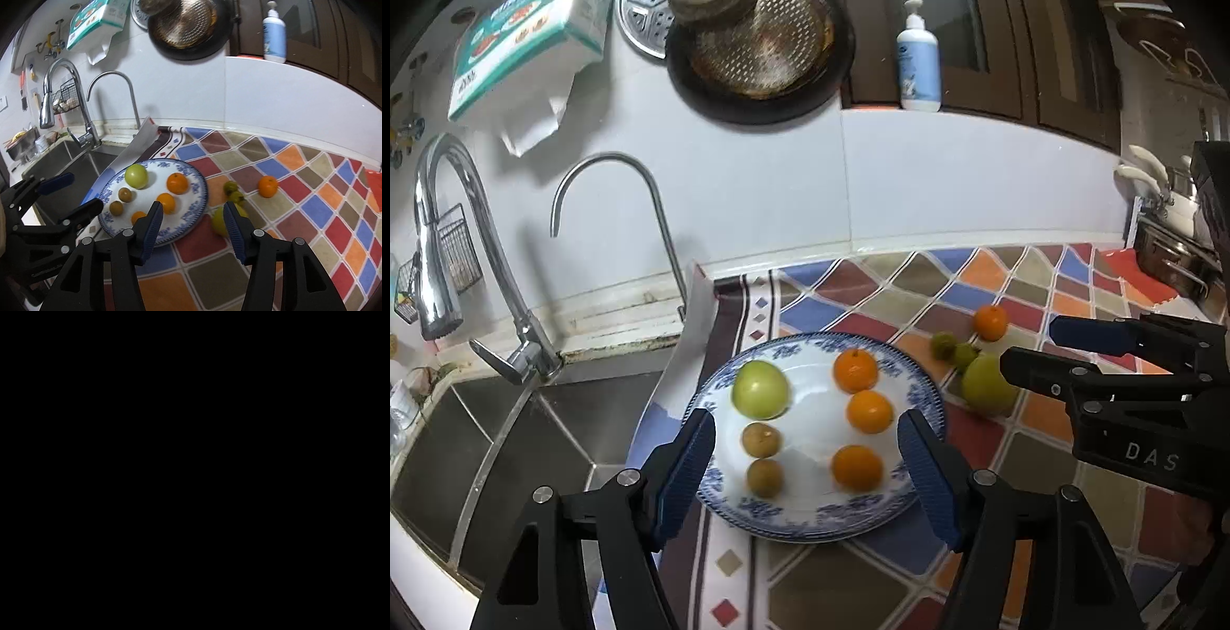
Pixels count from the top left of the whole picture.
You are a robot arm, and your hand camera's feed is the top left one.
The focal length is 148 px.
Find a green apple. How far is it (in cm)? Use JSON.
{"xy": [136, 176], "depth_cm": 26.5}
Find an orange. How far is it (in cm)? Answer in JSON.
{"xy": [268, 186], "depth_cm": 24.1}
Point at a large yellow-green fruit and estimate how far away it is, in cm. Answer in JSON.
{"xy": [218, 222], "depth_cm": 18.8}
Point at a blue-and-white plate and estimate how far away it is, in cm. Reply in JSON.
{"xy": [198, 189], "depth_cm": 27.0}
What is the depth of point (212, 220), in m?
0.20
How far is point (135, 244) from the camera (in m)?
0.07
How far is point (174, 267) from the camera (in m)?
0.17
